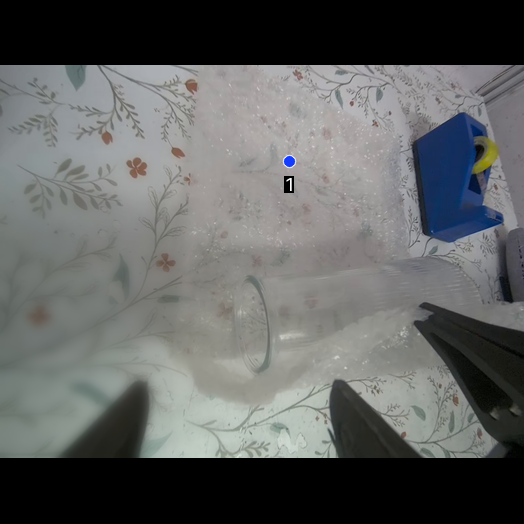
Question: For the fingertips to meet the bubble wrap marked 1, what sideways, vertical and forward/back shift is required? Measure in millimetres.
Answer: 46mm to the right, 63mm up, 215mm forward.

